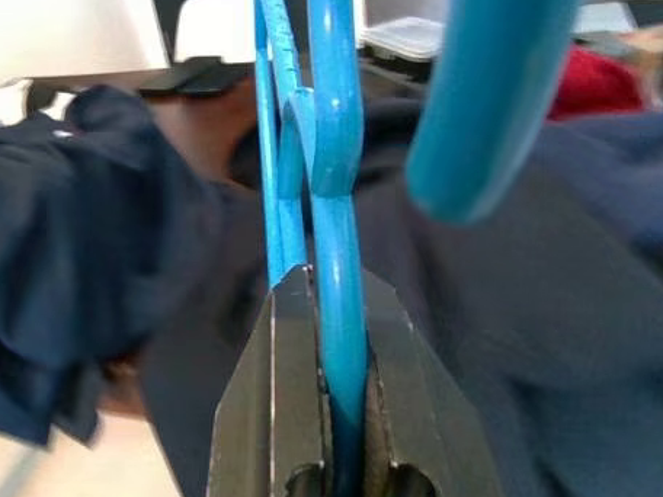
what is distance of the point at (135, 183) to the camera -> From where the picture was taken, the point at (135, 183) is about 41.8 centimetres away.
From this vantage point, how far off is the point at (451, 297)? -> From the lens, the point at (451, 297) is about 28.4 centimetres away.
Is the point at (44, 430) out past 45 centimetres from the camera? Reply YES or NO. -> NO
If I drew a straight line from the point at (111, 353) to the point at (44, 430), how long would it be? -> The segment joining the point at (111, 353) and the point at (44, 430) has a length of 5.6 centimetres.
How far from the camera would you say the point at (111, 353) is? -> The distance from the camera to the point at (111, 353) is 34.8 centimetres.
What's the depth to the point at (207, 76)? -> The point at (207, 76) lies at roughly 86.5 centimetres from the camera.
